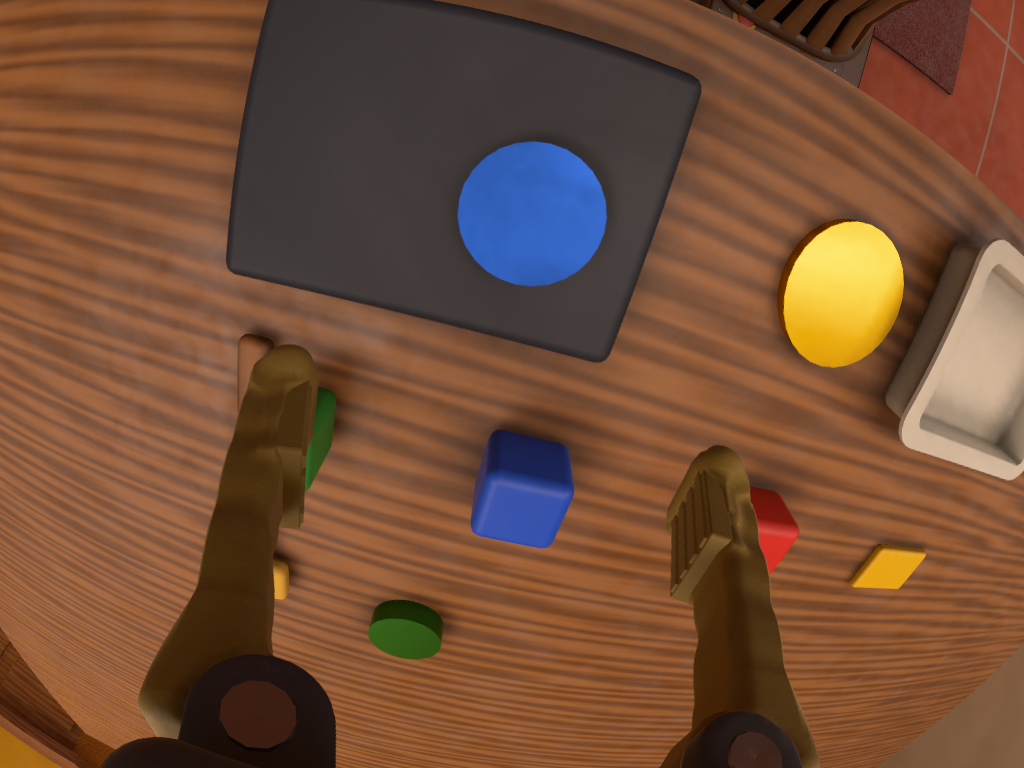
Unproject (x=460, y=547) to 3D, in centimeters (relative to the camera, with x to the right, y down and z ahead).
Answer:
(-4.1, 12.9, 38.9)

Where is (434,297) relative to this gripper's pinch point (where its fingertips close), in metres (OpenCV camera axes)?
(-0.037, -0.059, 0.118)

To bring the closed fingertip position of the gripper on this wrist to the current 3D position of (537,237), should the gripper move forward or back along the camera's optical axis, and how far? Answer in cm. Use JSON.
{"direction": "forward", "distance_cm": 9.4}

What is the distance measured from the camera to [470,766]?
2.037ft

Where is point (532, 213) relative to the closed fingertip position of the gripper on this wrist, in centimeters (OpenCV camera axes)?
(1.1, -9.3, 8.9)

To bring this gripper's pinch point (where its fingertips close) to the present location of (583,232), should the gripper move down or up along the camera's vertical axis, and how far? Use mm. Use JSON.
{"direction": "up", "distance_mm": 85}

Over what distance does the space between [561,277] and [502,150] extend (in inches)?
2.58

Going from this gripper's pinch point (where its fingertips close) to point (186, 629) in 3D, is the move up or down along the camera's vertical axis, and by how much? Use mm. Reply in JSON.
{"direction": "down", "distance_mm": 16}

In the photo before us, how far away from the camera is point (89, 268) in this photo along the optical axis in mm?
282

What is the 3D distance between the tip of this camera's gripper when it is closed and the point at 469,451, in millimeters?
214

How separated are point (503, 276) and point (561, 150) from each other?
6.5 cm

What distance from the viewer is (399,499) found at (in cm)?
36.7

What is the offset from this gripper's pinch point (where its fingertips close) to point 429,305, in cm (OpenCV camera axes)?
(-4.0, -5.5, 12.0)

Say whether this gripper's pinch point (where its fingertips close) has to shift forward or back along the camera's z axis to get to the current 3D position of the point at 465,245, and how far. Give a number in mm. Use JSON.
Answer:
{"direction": "forward", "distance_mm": 96}

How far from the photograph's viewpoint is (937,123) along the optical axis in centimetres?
86.2

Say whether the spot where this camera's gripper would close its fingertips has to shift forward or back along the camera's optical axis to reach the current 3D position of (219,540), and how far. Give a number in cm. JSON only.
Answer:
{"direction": "back", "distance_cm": 6.8}

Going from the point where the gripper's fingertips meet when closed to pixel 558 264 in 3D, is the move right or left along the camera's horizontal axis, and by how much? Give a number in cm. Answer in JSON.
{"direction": "right", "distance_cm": 2.3}

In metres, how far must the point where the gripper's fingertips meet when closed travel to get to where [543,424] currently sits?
0.201

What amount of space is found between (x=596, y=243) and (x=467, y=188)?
0.064m

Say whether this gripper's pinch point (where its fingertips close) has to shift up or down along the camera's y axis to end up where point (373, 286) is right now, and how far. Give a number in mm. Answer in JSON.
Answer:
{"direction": "up", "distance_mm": 65}
